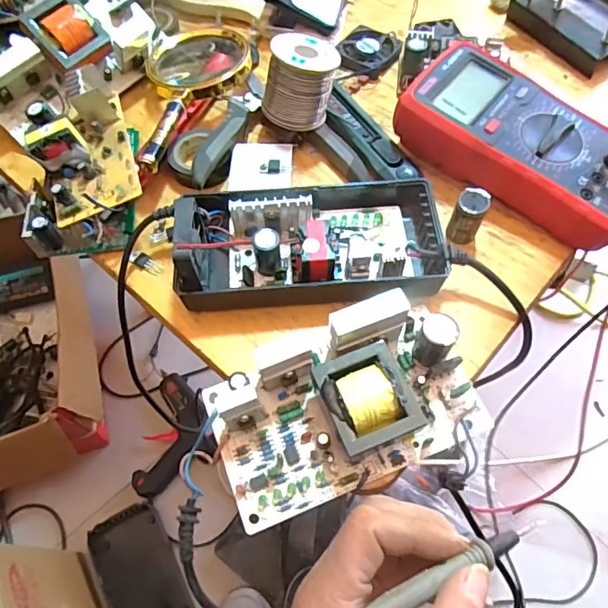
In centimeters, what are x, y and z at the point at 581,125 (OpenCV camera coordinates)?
(20.3, -13.0, 36.9)

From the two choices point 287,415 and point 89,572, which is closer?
point 287,415

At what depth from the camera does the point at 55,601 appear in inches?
23.73

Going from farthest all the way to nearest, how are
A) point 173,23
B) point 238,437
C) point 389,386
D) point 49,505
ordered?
point 49,505 → point 173,23 → point 238,437 → point 389,386

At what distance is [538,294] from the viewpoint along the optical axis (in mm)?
355

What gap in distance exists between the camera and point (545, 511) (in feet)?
2.54

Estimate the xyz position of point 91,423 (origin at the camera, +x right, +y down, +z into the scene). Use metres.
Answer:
(-0.331, 0.185, 0.784)

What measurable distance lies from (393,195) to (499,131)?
86mm

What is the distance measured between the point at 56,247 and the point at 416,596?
323 mm

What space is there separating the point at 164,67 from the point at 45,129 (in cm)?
13.8

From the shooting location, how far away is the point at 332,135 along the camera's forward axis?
1.349 ft

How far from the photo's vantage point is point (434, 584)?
0.726 ft

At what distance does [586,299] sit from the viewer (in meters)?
0.95

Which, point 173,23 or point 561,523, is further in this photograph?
point 561,523

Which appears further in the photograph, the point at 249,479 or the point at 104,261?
the point at 104,261

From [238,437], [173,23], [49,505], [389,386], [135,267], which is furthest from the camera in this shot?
[49,505]

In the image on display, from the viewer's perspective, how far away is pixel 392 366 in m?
0.29

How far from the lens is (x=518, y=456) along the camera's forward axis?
82.9 cm

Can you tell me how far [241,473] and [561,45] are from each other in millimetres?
458

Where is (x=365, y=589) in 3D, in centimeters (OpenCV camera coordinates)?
(2.8, 12.7, 22.5)

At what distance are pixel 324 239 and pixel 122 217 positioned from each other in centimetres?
16.4

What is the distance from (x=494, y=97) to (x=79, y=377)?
663 mm

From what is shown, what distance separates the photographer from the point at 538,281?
360mm
